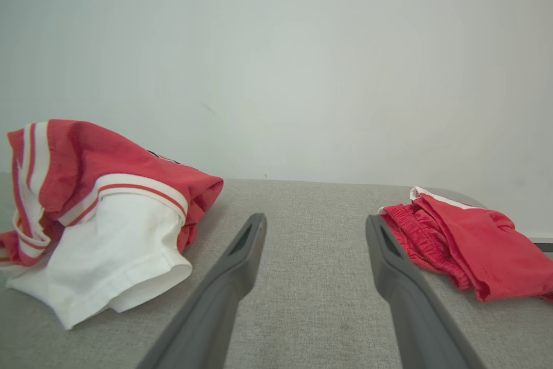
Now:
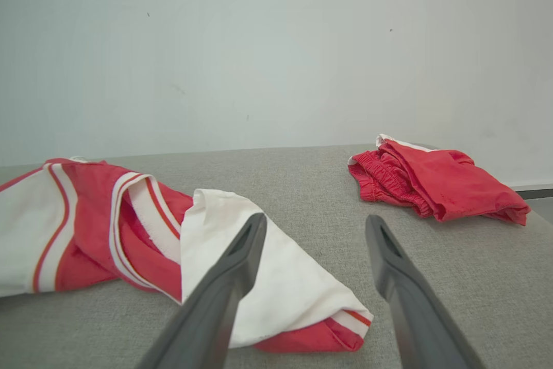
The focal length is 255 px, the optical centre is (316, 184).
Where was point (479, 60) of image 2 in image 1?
[515, 107]
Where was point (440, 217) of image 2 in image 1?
[482, 296]
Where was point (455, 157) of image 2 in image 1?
[495, 219]
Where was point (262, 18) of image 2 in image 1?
[299, 51]
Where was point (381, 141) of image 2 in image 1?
[416, 194]
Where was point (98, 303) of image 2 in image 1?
[106, 359]
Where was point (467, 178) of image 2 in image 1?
[511, 250]
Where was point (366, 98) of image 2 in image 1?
[394, 135]
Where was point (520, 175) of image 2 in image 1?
[551, 227]
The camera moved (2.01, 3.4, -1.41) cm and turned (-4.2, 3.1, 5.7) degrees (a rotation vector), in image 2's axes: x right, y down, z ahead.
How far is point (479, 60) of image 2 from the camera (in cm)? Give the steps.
Same point in image 1: (515, 107)
Lens distortion: too large to triangulate
Estimated depth ~ 66.0 cm
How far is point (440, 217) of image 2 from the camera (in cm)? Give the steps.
Same point in image 1: (482, 296)
Lens distortion: small
With the camera's turn undone = (482, 296) rotated by (4.2, -3.1, -5.7) degrees = (468, 256)
Parallax in y = 256 - 217 = 39 px
Pixels from centre = 256 - 184 = 72 px
Depth = (focal length * move down - pixels from centre * move ahead) / parallax = (255 * 3.4 - 72 * (-1.41)) / 39 = (867 - (-101.52)) / 39 = 968.52 / 39 = 24.8 cm
